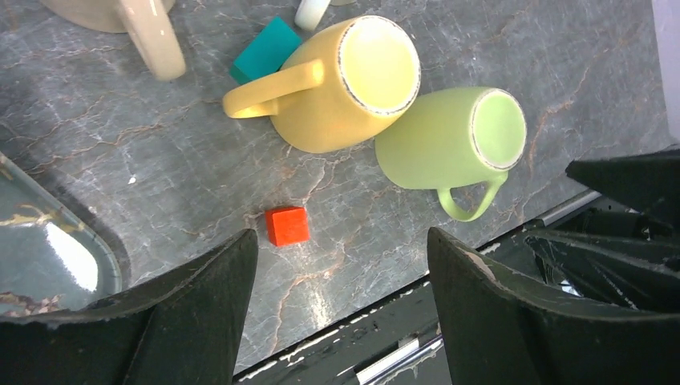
If the arm must approach the tall cream mug at [133, 16] from the side without crossing over the yellow mug at [341, 91] in the image, should it come from the right or left?
=> left
A mislabeled point sits on the tall cream mug at [133, 16] although it was supposed to mark the yellow mug at [341, 91]. Is the mistake an offset to the right or left?
=> left
